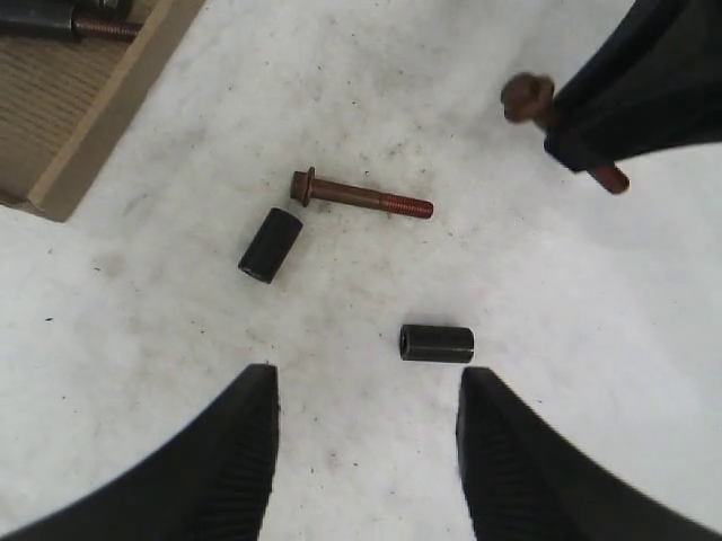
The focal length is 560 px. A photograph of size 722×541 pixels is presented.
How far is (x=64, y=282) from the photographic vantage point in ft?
0.838

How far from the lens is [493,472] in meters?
0.095

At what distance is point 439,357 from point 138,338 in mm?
141

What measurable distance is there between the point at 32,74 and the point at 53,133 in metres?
0.031

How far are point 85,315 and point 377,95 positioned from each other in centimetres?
17.9

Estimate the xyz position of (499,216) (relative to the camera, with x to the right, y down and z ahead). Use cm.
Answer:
(7.3, -1.6, 29.9)

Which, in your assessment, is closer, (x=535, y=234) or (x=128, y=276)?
(x=128, y=276)

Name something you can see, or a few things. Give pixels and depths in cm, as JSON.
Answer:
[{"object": "sleeve", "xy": [436, 340], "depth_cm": 26.6}]

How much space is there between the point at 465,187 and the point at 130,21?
0.188 m

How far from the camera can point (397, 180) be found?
0.292 m

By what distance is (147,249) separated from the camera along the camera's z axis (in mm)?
264

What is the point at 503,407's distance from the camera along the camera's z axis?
0.096 meters

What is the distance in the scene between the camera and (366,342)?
10.85 inches

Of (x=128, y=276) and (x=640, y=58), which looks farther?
(x=128, y=276)

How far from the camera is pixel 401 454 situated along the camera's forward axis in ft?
0.886

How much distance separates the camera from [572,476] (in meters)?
0.076

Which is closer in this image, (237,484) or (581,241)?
(237,484)

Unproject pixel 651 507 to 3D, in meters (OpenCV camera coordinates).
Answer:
(0.036, 0.032, 0.069)
